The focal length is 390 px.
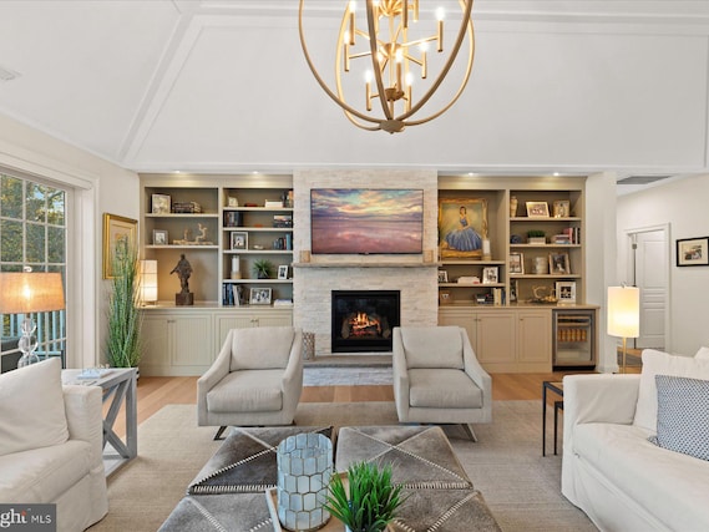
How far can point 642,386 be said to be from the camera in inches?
86.8

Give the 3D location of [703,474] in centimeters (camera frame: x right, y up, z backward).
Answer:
(149, -89, -159)

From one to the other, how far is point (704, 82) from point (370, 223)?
156 inches

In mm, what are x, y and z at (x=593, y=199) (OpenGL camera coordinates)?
(3189, 880, -5034)

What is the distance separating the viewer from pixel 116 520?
2.14 metres

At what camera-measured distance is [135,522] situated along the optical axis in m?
2.12

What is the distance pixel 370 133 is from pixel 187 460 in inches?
148

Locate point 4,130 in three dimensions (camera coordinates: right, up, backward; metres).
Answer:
(-2.73, 1.06, -3.13)

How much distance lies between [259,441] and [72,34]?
128 inches

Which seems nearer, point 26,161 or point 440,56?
point 26,161

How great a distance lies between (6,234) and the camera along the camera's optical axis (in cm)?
329

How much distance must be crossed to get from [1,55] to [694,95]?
6357mm

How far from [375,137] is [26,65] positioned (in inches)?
125

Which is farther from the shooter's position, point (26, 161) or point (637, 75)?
point (637, 75)

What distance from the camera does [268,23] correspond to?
3.65 metres

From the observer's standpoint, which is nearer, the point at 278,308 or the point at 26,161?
the point at 26,161

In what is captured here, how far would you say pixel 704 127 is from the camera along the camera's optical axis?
4416 mm

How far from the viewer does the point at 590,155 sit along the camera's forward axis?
4.69m

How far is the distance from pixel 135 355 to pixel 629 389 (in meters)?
4.72

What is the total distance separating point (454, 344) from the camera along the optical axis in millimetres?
3499

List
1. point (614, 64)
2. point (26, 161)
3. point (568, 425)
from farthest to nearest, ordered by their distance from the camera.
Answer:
point (614, 64)
point (26, 161)
point (568, 425)

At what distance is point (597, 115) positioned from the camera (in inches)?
169

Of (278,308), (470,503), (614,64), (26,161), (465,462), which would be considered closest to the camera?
(470,503)
